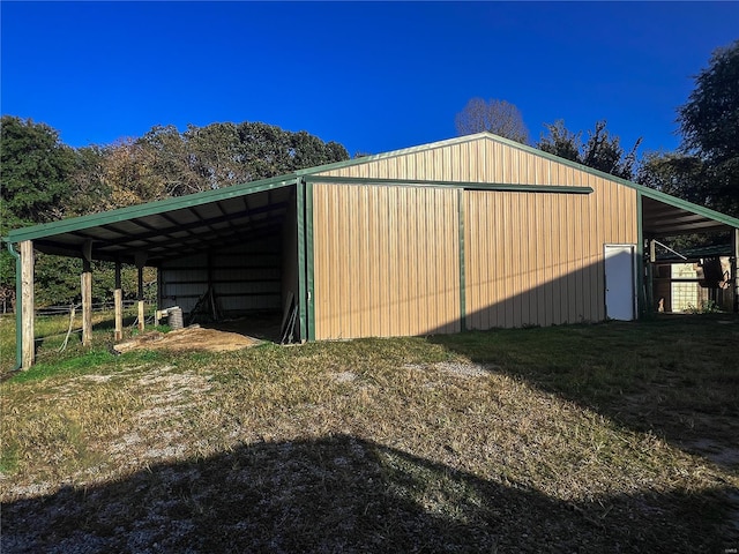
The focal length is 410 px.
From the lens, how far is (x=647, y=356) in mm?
5938

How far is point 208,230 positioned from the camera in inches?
431

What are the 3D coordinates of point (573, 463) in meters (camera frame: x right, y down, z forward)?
(1.33, 1.22, 2.67)

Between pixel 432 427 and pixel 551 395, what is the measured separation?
4.88 feet

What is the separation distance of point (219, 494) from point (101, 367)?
4941 mm

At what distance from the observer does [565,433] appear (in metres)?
3.15

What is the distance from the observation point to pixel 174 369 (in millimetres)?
5902

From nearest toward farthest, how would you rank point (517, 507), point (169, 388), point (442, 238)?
point (517, 507) < point (169, 388) < point (442, 238)

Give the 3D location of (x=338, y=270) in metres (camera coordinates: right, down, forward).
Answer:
(-0.60, -0.13, 8.09)

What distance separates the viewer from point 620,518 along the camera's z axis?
6.86 ft

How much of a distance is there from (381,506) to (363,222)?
21.0 feet

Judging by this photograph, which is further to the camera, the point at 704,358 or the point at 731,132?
the point at 731,132

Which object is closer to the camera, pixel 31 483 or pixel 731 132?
pixel 31 483

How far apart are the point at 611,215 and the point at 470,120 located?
18.2m

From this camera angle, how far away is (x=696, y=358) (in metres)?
5.70

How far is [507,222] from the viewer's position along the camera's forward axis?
354 inches

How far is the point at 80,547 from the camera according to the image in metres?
2.02

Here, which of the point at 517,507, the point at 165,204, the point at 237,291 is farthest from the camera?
the point at 237,291

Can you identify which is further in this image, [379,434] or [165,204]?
[165,204]

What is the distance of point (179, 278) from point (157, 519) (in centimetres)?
1481

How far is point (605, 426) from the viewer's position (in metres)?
3.28

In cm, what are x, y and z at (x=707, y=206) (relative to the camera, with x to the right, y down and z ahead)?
(1517, -319, 1838)

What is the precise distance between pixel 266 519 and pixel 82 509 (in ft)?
3.68
